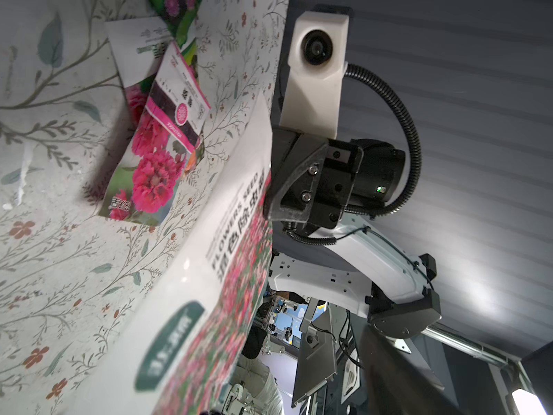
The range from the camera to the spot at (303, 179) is seven inches.
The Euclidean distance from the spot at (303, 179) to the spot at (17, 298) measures nine inches.
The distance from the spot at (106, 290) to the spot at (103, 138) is six inches.
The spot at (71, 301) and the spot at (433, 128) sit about twenty-nine inches from each other.
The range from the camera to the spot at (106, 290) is ten inches.
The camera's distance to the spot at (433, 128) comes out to twenty-three inches.
